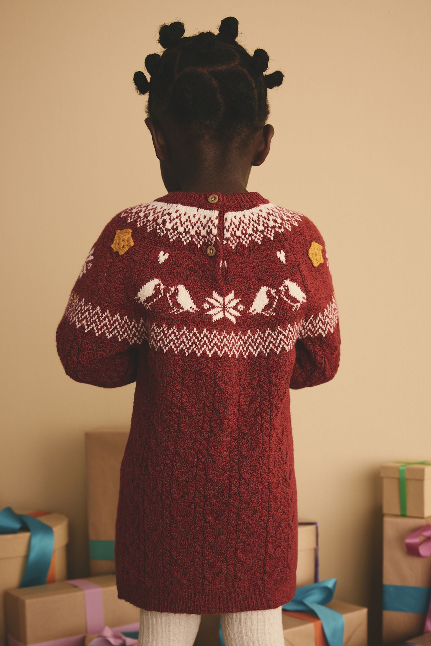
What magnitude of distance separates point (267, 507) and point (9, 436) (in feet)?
3.40

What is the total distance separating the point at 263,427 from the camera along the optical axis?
784mm

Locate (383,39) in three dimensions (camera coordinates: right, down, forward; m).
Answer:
(0.46, -0.78, 1.72)

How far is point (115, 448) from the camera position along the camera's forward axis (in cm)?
147

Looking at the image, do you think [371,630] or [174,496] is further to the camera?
[371,630]

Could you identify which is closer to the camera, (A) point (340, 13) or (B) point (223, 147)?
(B) point (223, 147)

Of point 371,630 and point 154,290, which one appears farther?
point 371,630

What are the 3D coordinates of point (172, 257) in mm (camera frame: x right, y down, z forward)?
(-53, -81, 771)

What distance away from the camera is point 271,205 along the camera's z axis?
0.82 meters

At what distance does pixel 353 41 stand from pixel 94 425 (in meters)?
1.25

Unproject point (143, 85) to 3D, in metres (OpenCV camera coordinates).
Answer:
(-0.10, -0.32, 0.85)

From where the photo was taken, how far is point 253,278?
30.8 inches

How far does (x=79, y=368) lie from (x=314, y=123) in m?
1.19

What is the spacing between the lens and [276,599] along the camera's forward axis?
793mm

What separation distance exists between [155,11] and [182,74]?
1.00 meters

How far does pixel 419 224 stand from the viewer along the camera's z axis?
1.74 meters

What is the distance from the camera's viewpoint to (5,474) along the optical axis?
1.62 m

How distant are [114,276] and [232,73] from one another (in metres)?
0.30

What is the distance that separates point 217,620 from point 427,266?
107cm

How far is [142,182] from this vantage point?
1.64 metres

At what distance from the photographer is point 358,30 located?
1.72 m
